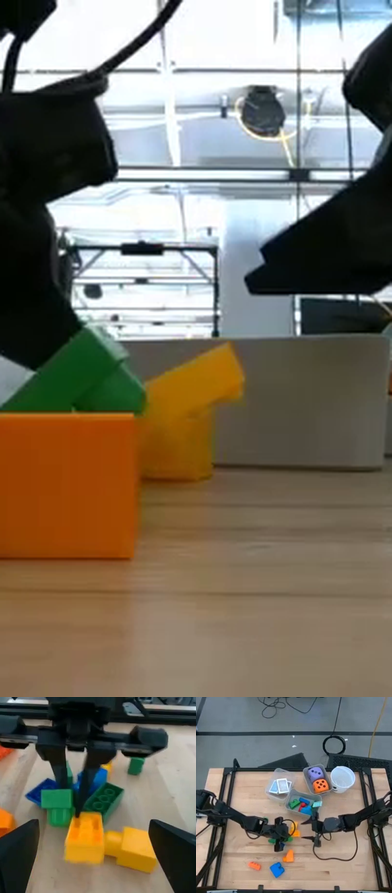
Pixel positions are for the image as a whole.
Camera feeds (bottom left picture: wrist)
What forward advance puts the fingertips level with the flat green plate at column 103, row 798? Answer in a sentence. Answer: Along where the gripper points, the separation between its tips and the flat green plate at column 103, row 798 is 0.128 m.
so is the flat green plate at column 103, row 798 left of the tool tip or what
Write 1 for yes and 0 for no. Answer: 0
